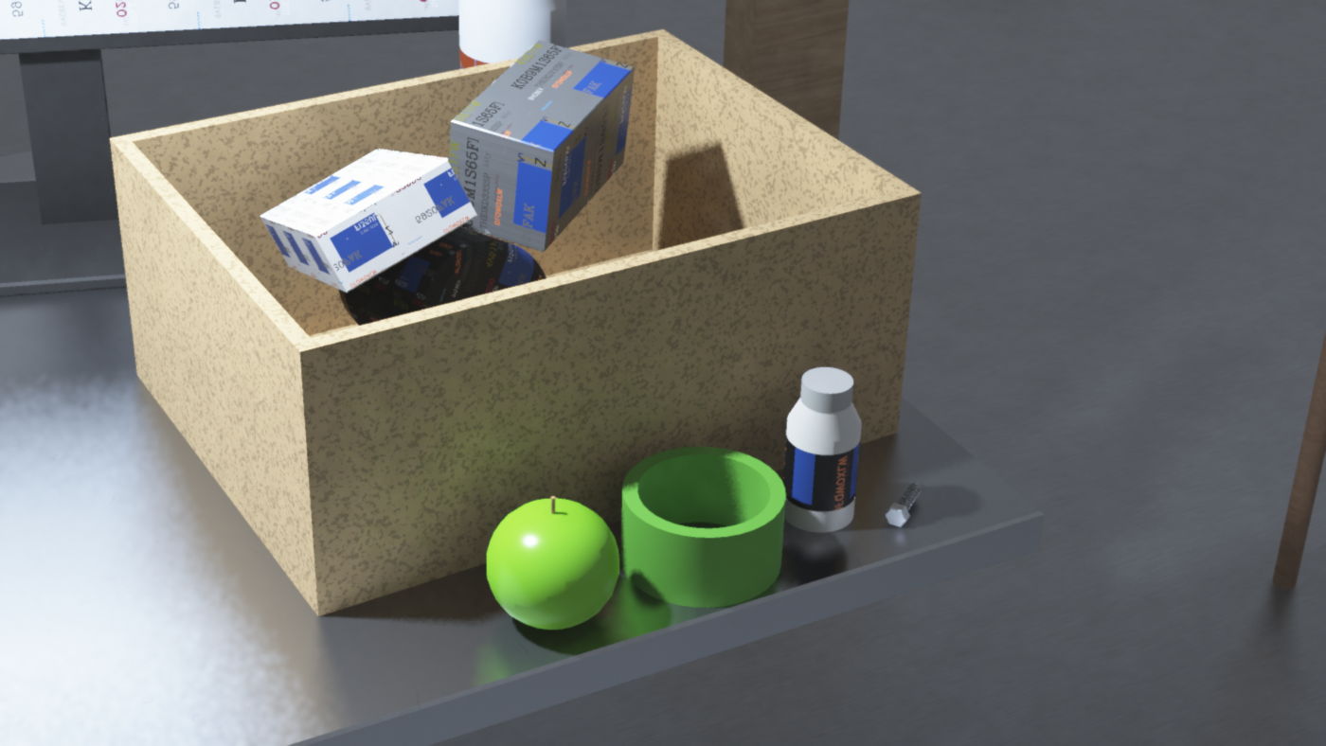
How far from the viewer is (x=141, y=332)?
1.355 m

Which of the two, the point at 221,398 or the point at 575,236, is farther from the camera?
the point at 575,236

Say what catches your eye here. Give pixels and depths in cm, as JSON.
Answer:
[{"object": "bottle", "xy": [822, 452], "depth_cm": 122.8}]

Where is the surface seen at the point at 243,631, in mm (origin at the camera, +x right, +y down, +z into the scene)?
(-230, 142, 1159)

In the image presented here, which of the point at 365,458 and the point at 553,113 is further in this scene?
the point at 553,113

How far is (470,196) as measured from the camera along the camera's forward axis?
51.29 inches

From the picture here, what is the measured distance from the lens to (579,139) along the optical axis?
1301 millimetres

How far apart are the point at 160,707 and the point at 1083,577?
163.8 cm

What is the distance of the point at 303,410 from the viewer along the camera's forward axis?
1105mm

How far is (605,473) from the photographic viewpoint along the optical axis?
48.74 inches

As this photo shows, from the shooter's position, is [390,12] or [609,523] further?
[390,12]

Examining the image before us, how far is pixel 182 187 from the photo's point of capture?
1335 mm

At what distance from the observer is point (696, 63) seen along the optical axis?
1.440 meters

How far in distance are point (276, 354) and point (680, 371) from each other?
0.243 meters

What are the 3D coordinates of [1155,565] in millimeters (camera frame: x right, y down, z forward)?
(600, 235, 2573)

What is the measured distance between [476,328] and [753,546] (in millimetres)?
197

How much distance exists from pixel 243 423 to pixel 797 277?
0.332 meters

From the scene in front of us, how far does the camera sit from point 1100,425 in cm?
285.0
